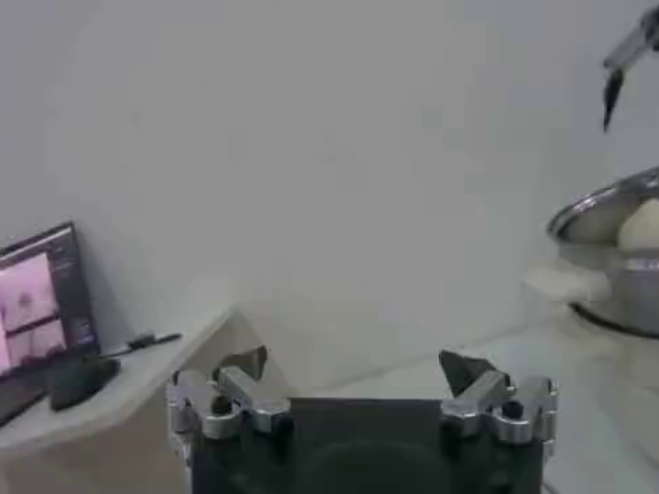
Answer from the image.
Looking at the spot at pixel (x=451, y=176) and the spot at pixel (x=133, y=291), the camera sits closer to the spot at pixel (x=451, y=176).
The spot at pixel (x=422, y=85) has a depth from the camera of 69.6 centimeters.
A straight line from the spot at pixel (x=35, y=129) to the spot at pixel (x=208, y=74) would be 36.1 centimeters long.
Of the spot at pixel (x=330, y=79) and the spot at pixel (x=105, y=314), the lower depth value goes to the spot at pixel (x=330, y=79).
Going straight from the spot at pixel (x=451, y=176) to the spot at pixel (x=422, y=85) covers 15.1 centimeters.
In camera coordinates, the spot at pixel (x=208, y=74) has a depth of 75.5 centimeters.
